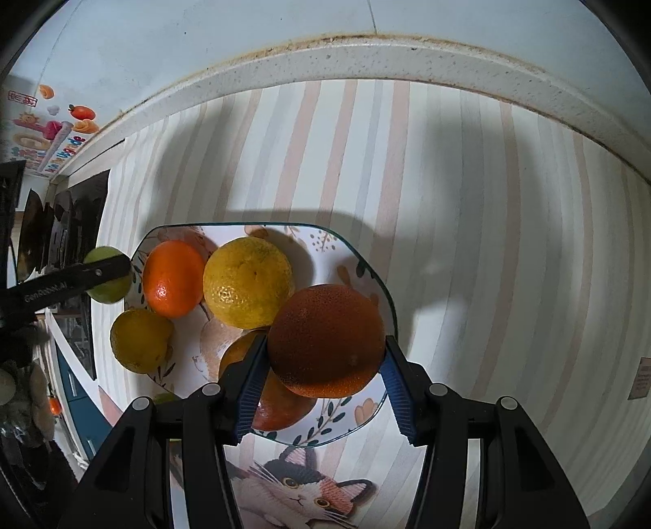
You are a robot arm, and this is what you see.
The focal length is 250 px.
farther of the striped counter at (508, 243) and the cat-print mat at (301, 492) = cat-print mat
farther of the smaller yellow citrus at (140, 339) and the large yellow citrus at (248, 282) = smaller yellow citrus
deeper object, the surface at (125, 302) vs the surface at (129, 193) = surface at (129, 193)
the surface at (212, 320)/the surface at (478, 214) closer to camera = surface at (478, 214)
